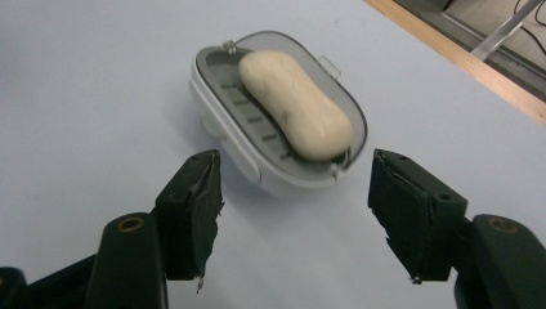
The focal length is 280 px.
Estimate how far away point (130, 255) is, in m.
0.056
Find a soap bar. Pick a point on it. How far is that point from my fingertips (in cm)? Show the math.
Where the fingertips would meet: pixel (294, 170), depth ≈ 11.2 cm
Soap bar: pixel (312, 119), depth ≈ 16.2 cm
Forward = object depth - fingertip depth = 16.2 - 11.2 = 5.0 cm
Right of the fingertips ≈ 1.4 cm
Down from the fingertips ≈ -2.7 cm
Distance = √(forward² + right² + down²) = √(5.0² + 1.4² + (-2.7)²) = 5.9 cm
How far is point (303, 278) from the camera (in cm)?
18.5
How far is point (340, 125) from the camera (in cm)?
16.4
